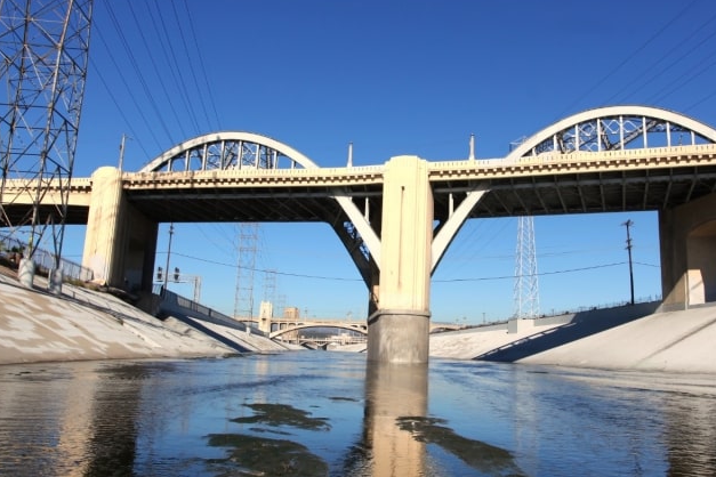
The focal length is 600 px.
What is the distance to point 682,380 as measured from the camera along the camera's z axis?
2472 centimetres

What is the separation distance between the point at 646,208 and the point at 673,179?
37.6 feet

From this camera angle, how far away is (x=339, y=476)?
18.8 feet

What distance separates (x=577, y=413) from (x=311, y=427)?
5.88 m

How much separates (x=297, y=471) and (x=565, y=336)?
57.4 metres

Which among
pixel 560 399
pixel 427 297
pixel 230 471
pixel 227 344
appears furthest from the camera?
pixel 227 344

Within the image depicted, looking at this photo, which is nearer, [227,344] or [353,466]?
[353,466]

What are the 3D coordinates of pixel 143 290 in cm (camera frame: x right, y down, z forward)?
(-2217, 540, 6487)

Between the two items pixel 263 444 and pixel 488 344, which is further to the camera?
pixel 488 344

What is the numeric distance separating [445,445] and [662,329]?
139 ft

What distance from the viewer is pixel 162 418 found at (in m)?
9.19

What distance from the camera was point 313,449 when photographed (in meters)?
7.13

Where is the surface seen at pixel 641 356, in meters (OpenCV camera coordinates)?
(18.86, 7.85, 38.46)

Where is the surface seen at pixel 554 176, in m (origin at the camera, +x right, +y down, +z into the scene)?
(15.40, -4.85, 45.49)

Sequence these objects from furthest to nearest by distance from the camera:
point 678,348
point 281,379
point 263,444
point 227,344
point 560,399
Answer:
1. point 227,344
2. point 678,348
3. point 281,379
4. point 560,399
5. point 263,444

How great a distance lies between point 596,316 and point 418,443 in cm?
5783

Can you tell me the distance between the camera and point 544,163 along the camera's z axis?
44.3 m

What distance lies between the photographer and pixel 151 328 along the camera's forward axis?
4173cm

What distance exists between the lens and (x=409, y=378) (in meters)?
24.5

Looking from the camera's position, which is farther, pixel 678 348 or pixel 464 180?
pixel 464 180

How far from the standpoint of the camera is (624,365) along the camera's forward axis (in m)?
38.7

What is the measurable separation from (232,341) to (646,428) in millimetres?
57478

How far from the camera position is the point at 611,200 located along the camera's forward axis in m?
53.2
